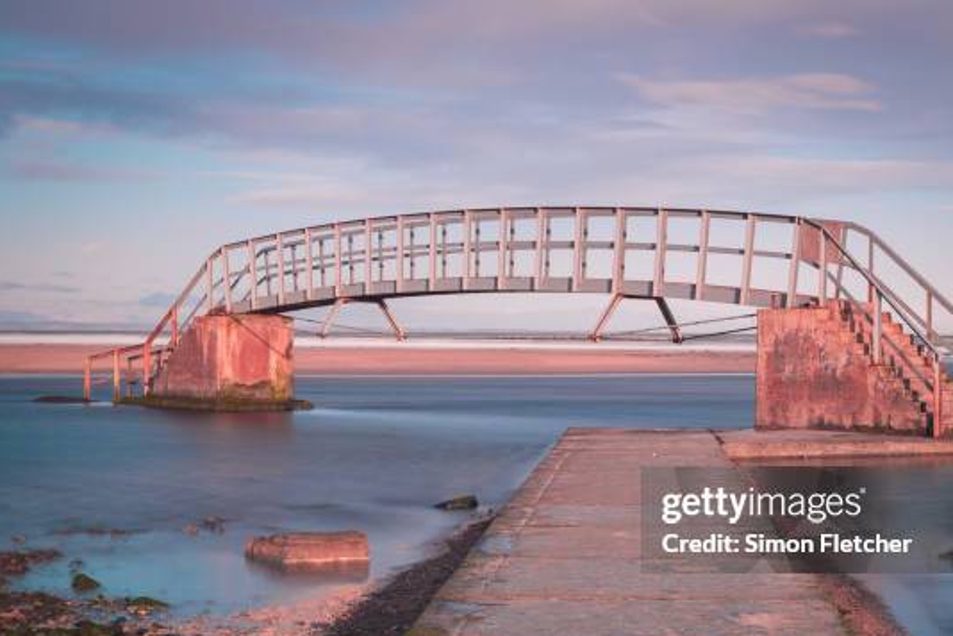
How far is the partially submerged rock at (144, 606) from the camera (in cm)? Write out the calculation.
Edges: (124, 605), (169, 605)
Real span: about 32.5 cm
Apparent span = 169 - 124 = 45 px
Focal length: about 1230 px
Distance = focal length * real span / apparent span = 1230 * 32.5 / 45 = 888.3 cm
